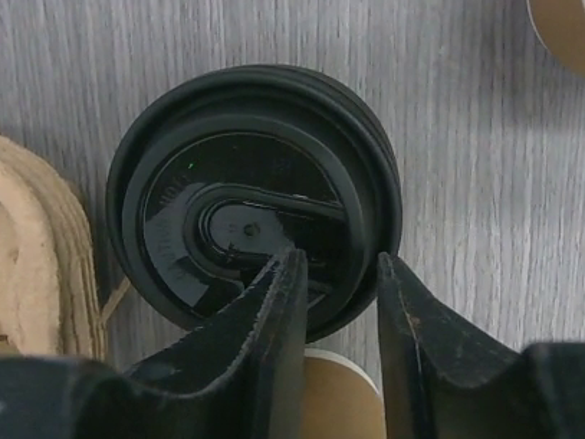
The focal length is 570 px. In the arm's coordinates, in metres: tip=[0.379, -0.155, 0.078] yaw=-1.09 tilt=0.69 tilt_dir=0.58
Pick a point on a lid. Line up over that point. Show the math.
Lid: at (252, 163)
Where the gripper would land: (343, 257)
Error right in the image ≈ -0.025 m
Error up in the image ≈ 0.026 m
Image right, in the arm's axes = (cos(yaw), sin(yaw)) = (cos(-1.09), sin(-1.09)) = (0.462, -0.887)
Image up, in the arm's axes = (-sin(yaw), cos(yaw)) = (0.887, 0.462)
Move = error right * image right + error up * image up = -0.025 * (0.462, -0.887) + 0.026 * (0.887, 0.462) = (0.012, 0.034) m
New position = tip + move = (0.379, -0.155) + (0.012, 0.034) = (0.391, -0.121) m
Distance to move = sqrt(0.012^2 + 0.034^2) = 0.036 m
Lined up before the move (within 0.02 m)? 0.036 >= 0.02, so no
